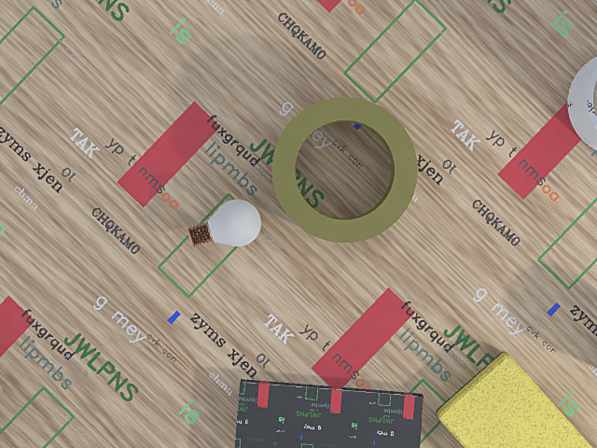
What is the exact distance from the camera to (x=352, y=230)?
1.389 metres

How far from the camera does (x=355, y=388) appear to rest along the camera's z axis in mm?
1440

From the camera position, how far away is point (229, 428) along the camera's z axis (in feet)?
4.731

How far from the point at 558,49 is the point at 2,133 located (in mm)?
442

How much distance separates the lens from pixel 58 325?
1.439 m

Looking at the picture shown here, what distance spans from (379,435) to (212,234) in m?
0.203

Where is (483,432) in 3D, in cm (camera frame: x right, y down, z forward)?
(14.4, 16.2, 141.3)

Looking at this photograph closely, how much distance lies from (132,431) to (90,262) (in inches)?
5.43

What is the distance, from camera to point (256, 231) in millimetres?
1410

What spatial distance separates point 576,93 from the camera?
138.8 centimetres

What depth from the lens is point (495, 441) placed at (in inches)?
55.63

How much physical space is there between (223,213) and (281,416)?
0.542 feet

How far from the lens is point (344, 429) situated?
4.658 feet

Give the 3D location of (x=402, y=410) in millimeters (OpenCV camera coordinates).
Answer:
(81, 145, 1419)

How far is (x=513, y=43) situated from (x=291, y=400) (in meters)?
0.330

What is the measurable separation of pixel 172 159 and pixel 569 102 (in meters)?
0.314

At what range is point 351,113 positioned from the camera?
1386 millimetres

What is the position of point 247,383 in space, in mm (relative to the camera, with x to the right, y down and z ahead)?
(-40, 124, 1419)
